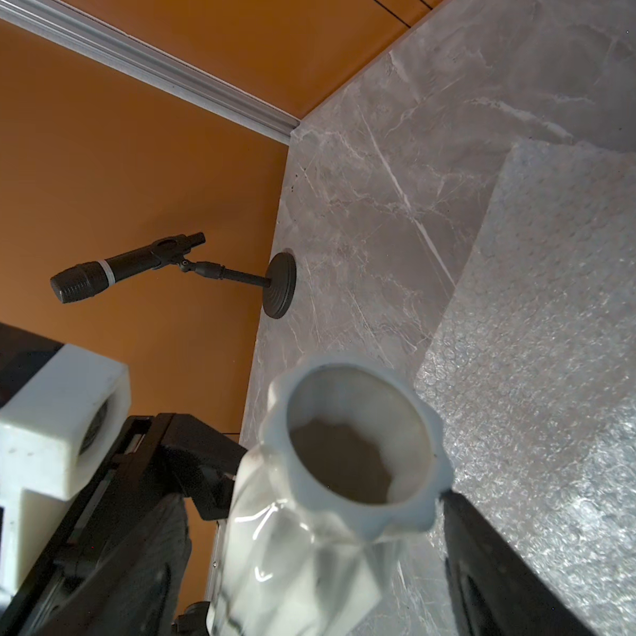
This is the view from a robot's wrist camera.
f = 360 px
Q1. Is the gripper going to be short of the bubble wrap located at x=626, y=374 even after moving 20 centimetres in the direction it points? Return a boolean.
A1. False

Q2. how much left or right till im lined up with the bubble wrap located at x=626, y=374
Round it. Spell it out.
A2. Right eighteen centimetres

